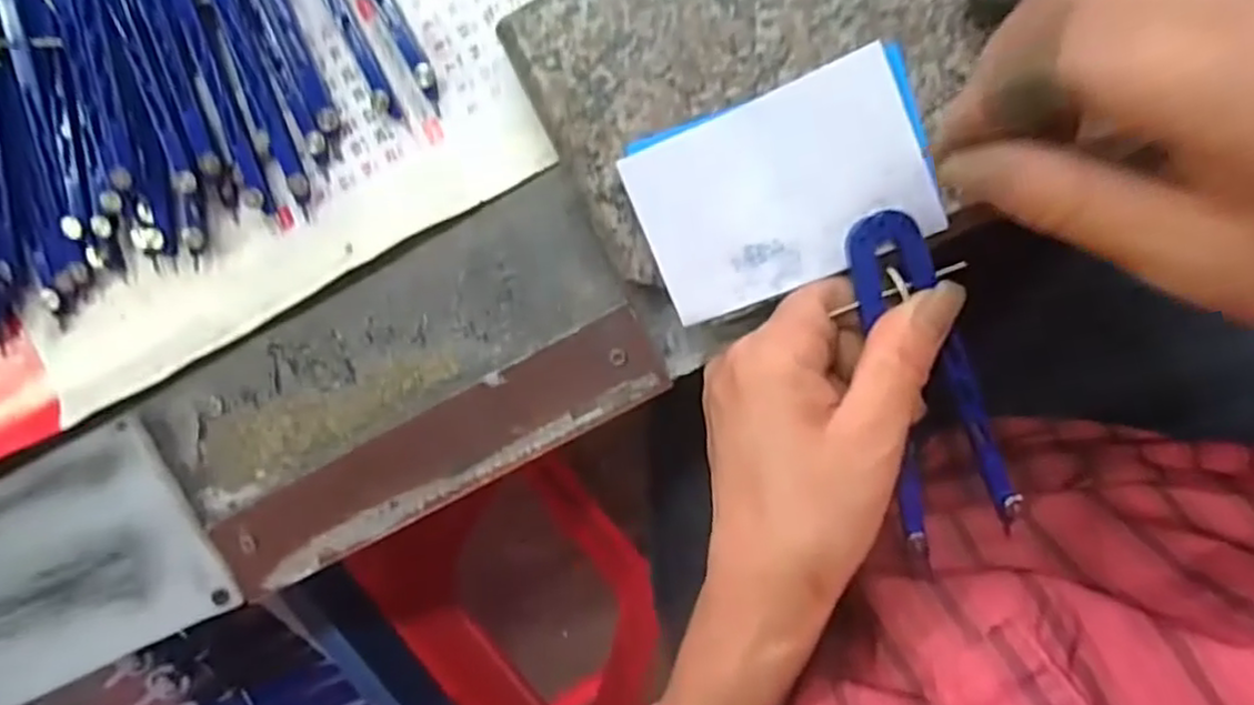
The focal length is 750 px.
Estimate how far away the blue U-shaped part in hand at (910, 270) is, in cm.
25.6
